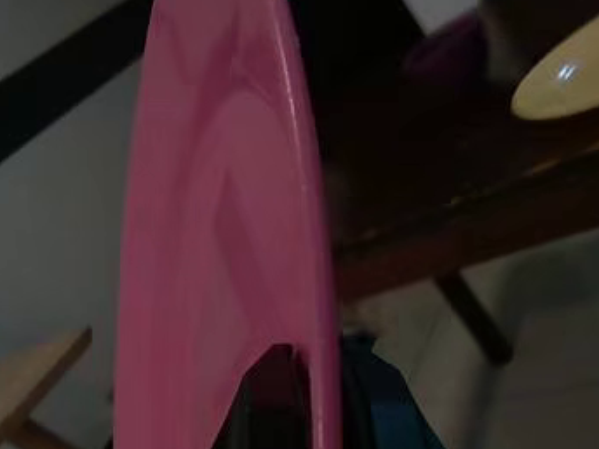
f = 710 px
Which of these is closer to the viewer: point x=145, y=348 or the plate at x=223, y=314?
the plate at x=223, y=314
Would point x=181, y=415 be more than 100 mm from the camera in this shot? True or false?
true
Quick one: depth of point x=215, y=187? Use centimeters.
16.7 cm
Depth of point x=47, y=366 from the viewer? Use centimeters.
84.0 cm
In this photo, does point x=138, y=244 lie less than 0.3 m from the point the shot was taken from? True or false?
true
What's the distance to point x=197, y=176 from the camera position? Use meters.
0.177 m
